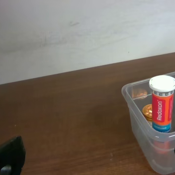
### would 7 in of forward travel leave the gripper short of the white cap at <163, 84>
no

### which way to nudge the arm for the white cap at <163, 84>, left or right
right

